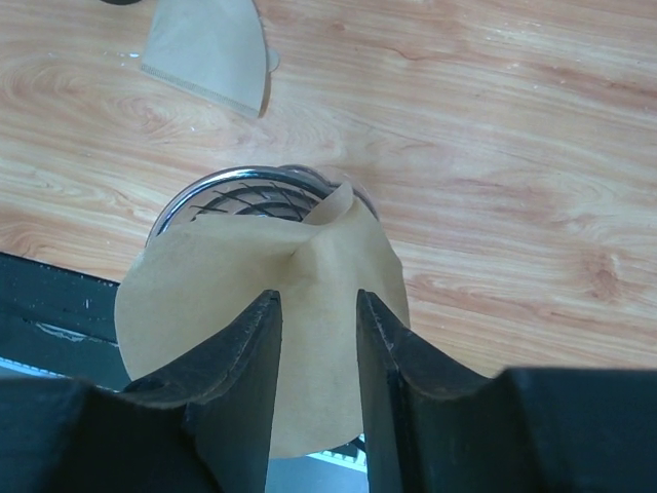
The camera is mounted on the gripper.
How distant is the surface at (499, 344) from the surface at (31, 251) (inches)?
18.1 inches.

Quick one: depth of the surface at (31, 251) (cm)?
43.4 centimetres.

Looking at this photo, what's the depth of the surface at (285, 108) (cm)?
36.3 centimetres.

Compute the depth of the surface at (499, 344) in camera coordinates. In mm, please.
388 millimetres.

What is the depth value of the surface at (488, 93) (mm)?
338 millimetres.

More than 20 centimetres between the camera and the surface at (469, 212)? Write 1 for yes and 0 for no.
1

